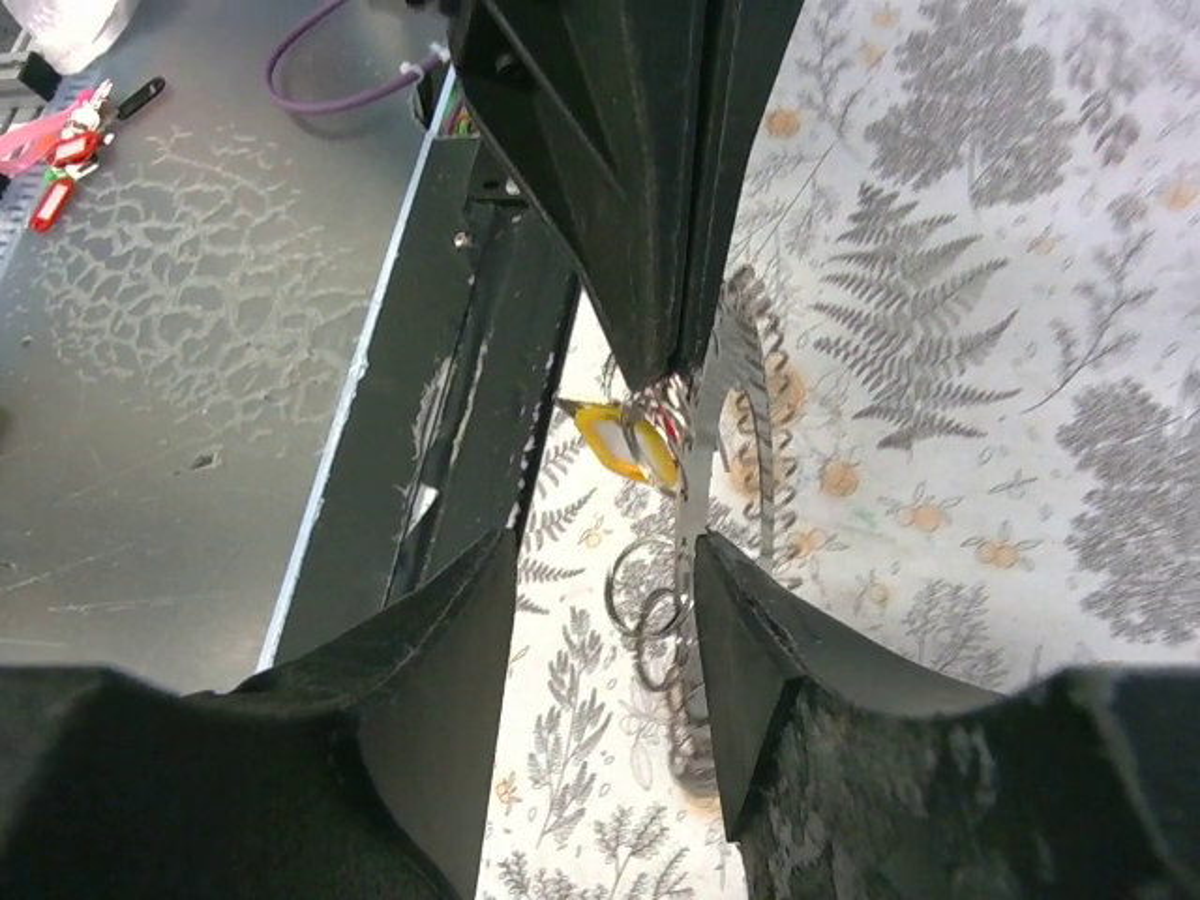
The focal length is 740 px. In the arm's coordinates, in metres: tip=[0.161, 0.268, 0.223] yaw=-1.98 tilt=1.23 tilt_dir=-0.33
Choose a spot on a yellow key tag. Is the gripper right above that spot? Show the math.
Yellow key tag: at (651, 464)
Where the gripper would land: (715, 650)
Offset right in the image ≈ 0.009 m, ignoring height (the point only appears left of the landing spot because of the viewpoint)
Offset up in the image ≈ 0.020 m
Image right, in the arm's axes = (cos(yaw), sin(yaw)) = (cos(-1.98), sin(-1.98)) = (-0.398, -0.917)
Image up, in the arm's axes = (-sin(yaw), cos(yaw)) = (0.917, -0.398)
Move = offset right × image right + offset up × image up = 0.009 × (-0.398, -0.917) + 0.020 × (0.917, -0.398) = (0.015, -0.016) m
Goal = tip + move = (0.161, 0.268) + (0.015, -0.016) = (0.176, 0.252) m
Length of the move = √(0.015² + (-0.016)²) = 0.022 m
Lined up (within 0.02 m)? 0.022 ≥ 0.02, so no
